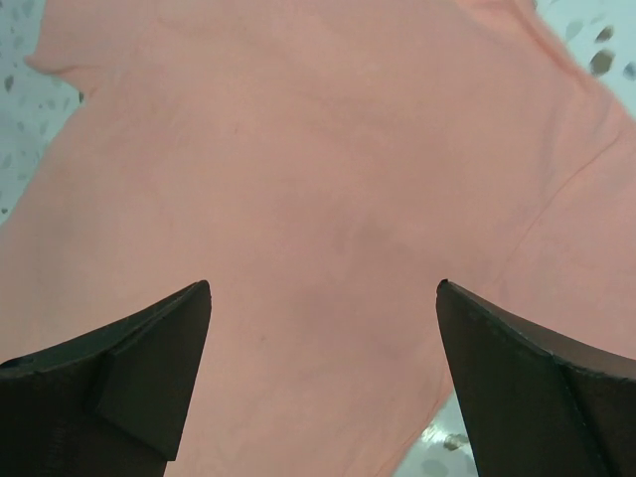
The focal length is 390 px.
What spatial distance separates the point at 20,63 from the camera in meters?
0.419

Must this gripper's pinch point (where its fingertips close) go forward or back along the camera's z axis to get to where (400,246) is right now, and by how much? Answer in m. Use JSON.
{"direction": "forward", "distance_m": 0.169}

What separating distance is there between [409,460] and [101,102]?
1.441 feet

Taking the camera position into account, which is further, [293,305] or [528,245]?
[293,305]

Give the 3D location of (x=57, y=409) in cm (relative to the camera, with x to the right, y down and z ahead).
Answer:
(-4.5, 2.8, 6.5)

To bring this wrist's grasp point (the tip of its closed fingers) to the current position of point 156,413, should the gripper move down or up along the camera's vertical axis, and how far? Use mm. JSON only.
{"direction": "down", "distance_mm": 27}

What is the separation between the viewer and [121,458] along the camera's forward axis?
8.5cm

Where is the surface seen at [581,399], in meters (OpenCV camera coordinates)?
(0.043, 0.026, 0.065)

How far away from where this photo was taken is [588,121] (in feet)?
0.958

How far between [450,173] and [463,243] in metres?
0.057

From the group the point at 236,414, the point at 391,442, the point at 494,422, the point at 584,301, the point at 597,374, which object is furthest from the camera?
the point at 236,414

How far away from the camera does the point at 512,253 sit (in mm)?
299

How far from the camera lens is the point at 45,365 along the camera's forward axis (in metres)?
0.071

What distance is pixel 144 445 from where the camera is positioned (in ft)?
0.313

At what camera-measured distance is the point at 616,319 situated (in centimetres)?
28.1

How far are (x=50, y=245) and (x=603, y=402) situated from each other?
1.538 ft

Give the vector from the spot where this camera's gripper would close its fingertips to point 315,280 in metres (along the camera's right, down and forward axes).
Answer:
(-0.007, 0.013, 0.183)

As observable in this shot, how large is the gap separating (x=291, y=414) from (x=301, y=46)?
32.2 cm

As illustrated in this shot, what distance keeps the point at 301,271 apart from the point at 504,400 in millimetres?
251

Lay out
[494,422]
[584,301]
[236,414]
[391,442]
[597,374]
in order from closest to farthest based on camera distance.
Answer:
[597,374]
[494,422]
[584,301]
[391,442]
[236,414]

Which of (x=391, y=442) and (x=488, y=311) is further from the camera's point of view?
(x=391, y=442)

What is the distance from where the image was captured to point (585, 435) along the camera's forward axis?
2.54 inches

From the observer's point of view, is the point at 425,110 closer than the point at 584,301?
No

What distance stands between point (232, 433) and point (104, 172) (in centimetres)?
27.9

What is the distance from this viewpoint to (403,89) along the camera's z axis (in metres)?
0.325

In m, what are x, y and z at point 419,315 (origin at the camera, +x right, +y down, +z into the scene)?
(0.075, 0.056, 0.312)

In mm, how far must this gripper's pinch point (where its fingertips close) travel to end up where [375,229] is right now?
182
